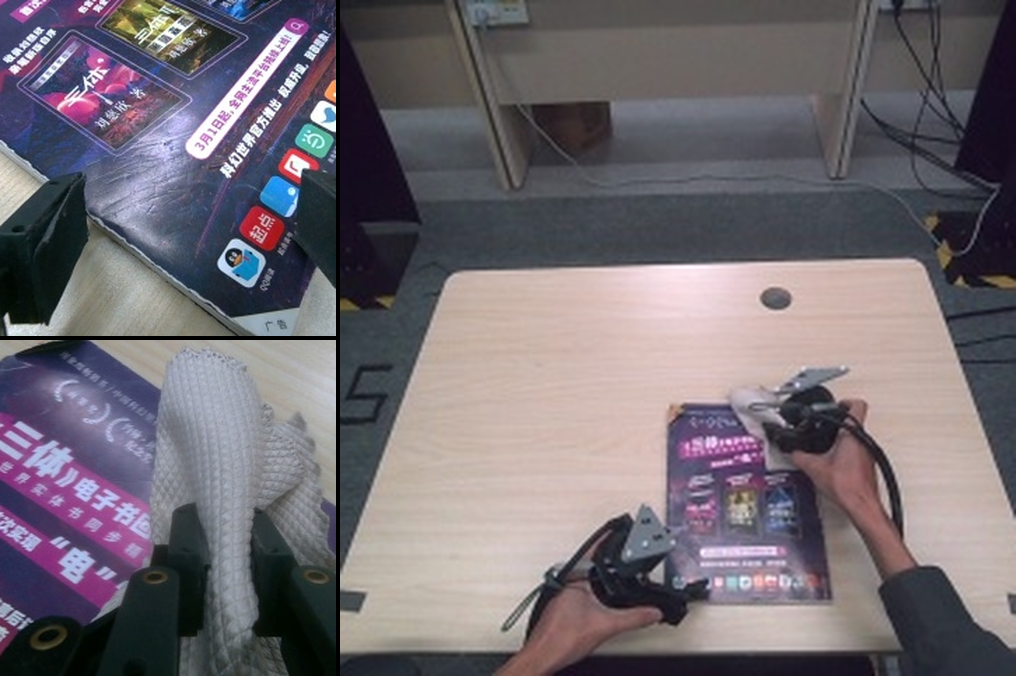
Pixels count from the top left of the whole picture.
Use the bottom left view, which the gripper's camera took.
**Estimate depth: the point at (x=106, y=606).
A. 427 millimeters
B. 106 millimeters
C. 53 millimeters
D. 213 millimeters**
B.

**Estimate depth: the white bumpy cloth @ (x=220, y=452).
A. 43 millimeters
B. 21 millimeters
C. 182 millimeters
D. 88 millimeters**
D.

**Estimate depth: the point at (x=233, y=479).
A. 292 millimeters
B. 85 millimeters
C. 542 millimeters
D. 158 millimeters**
B.

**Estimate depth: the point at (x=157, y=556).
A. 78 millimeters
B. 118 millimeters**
A.

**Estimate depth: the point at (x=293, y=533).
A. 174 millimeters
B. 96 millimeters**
B.

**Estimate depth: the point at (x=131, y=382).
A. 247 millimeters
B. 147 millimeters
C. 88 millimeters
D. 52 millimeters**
B.

